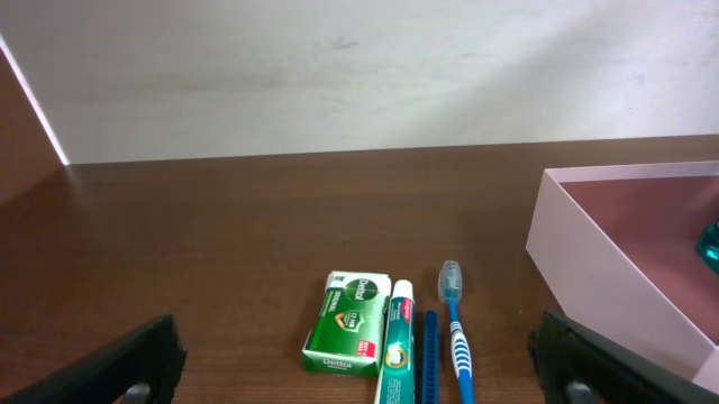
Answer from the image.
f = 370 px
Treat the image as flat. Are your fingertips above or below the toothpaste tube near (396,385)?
Above
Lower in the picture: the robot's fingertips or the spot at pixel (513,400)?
The spot at pixel (513,400)
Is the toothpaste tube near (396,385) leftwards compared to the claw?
No
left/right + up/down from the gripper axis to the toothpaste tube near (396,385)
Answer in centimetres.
2.5cm to the right; 14.9cm down
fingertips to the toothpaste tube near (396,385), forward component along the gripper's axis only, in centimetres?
9.7cm
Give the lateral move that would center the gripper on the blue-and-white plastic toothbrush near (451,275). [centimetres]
8.1cm to the right
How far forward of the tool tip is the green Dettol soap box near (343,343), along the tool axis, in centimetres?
12.1cm
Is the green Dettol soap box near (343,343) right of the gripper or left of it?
Left
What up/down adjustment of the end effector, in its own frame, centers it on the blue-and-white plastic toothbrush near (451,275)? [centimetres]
12.9cm down
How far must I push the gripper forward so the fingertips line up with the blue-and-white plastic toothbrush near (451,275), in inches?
7.6in
